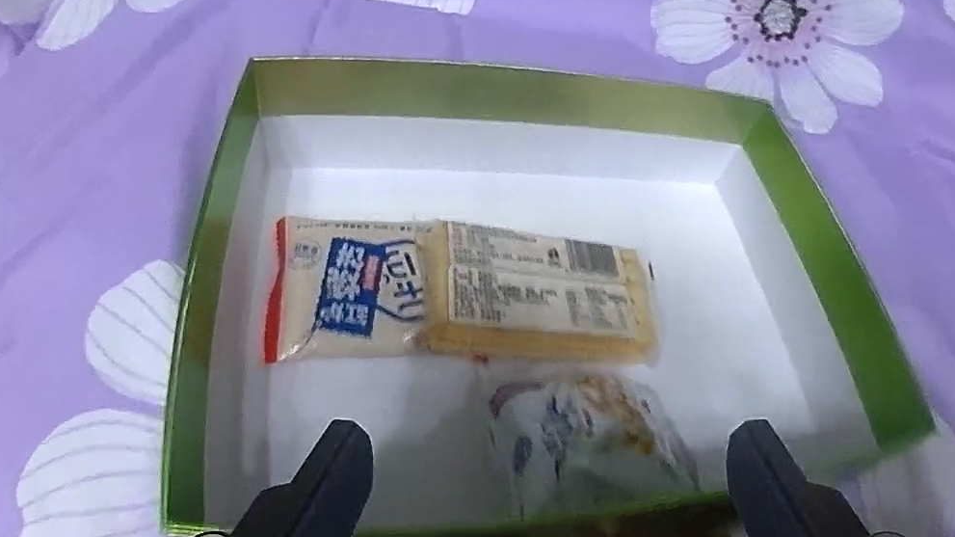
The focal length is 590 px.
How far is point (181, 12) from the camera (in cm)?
33.2
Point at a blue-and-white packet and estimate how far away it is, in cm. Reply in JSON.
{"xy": [337, 302], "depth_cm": 23.2}
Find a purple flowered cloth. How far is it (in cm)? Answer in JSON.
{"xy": [77, 210], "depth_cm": 22.6}
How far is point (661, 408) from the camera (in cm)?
25.5
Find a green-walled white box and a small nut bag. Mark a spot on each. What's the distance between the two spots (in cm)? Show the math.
Green-walled white box: pixel (809, 229), depth ≈ 27.5 cm
Small nut bag: pixel (588, 442), depth ≈ 18.6 cm
Offset across the image ≈ 13.9 cm
Depth offset = 27.5 - 18.6 = 8.9 cm
Total distance = √(offset across the image² + depth offset²) = √(13.9² + 8.9²) = 16.5 cm
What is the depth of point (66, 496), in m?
0.159
